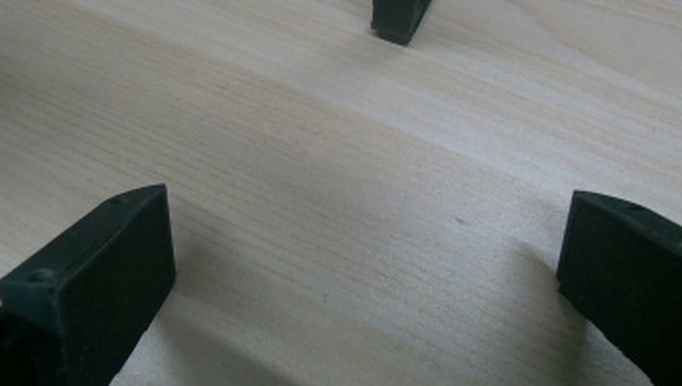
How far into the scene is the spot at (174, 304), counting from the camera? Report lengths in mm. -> Around 87 millimeters
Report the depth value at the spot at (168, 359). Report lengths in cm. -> Around 8.3 centimeters
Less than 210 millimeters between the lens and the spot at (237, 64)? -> Yes
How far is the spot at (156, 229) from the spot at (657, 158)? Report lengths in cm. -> Around 11.5 centimeters
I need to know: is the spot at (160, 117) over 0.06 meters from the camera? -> Yes
